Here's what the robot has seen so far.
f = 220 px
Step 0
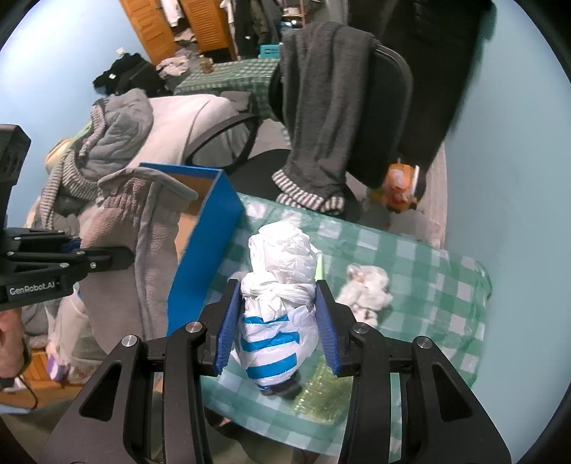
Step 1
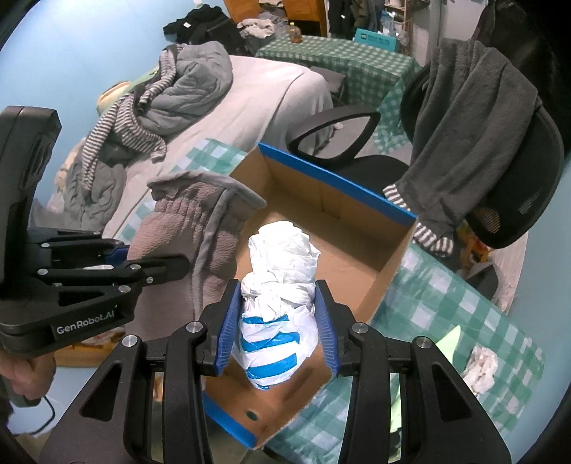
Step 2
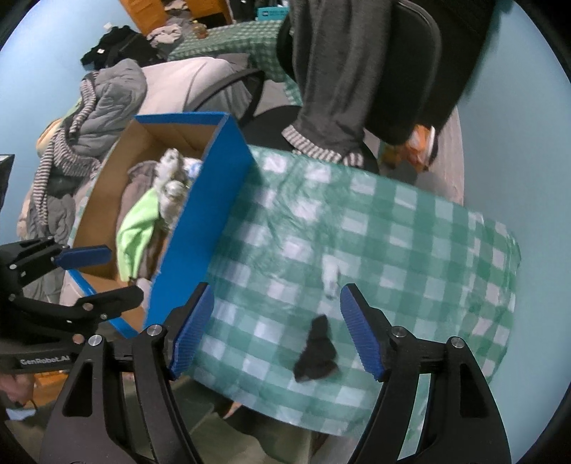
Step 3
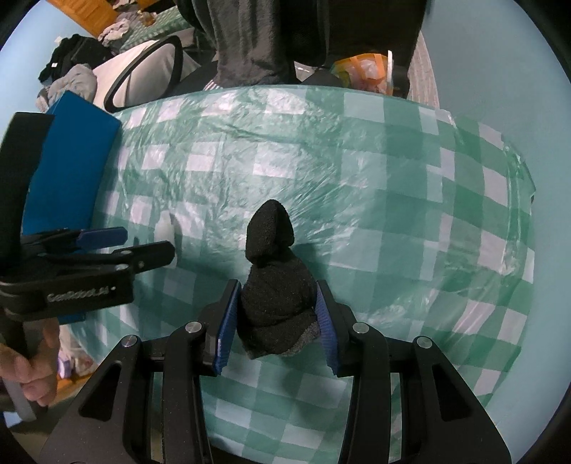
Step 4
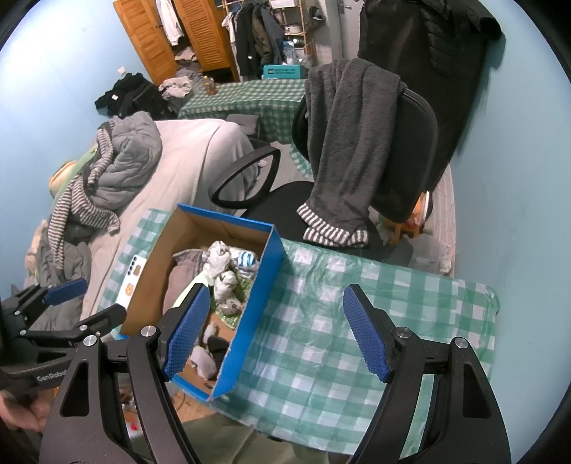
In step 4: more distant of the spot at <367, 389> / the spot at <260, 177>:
the spot at <260, 177>
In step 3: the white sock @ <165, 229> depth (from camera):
0.189 m
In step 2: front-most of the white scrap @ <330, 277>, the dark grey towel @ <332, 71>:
the white scrap
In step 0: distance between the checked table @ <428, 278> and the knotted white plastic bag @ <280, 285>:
0.326 m
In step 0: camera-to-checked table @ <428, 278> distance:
0.299 m
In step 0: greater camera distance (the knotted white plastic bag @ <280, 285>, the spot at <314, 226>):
the spot at <314, 226>
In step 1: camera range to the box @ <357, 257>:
0.303 m
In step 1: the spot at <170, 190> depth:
0.142 m
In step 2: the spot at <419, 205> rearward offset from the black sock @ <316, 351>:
0.050 m
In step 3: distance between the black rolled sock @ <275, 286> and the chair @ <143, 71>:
1.189 m
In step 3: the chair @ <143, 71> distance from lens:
0.708 m
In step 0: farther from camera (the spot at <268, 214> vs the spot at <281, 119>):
the spot at <281, 119>
